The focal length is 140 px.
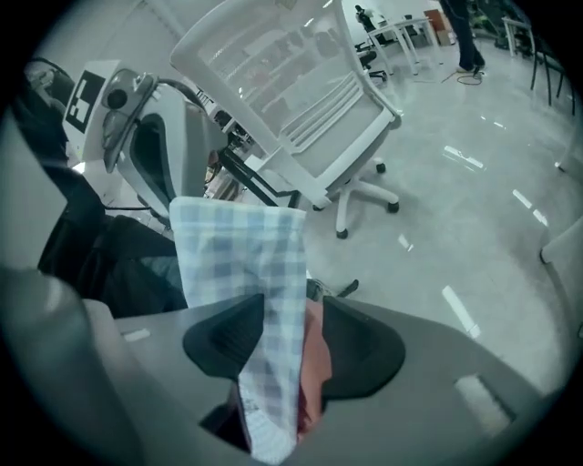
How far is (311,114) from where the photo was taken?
30.8cm

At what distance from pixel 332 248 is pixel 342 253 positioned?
0.079 meters

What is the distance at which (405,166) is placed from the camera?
65.6cm

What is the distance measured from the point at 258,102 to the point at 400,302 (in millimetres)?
827

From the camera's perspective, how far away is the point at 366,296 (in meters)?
0.540

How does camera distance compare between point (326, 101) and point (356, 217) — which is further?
point (356, 217)

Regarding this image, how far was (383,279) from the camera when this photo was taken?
0.528 m

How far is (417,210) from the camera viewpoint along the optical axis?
1.761 ft

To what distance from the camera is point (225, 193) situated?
2.265 metres

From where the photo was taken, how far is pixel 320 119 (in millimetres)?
320

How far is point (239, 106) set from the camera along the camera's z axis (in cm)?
23.6

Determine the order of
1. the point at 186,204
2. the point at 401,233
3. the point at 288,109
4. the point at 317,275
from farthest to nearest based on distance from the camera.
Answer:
the point at 317,275 → the point at 401,233 → the point at 288,109 → the point at 186,204

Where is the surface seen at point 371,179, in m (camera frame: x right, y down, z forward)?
(0.486, -0.300, 0.786)

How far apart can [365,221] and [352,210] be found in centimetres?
12.0

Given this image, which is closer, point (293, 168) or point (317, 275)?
point (293, 168)

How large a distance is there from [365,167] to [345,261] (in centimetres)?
67.3

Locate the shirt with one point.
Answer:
(241, 250)

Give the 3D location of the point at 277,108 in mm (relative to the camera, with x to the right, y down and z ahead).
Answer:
(-46, -296, 277)
